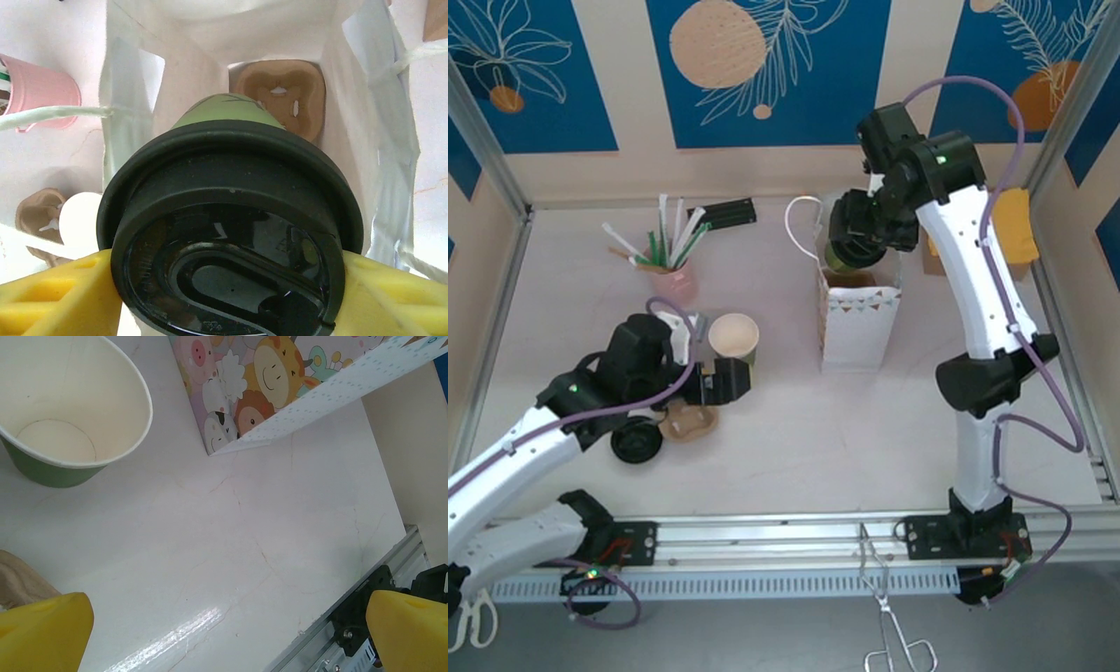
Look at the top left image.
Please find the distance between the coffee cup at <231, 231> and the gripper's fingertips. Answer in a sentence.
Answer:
The separation between the fingertips and the coffee cup at <231, 231> measures 2.9cm.
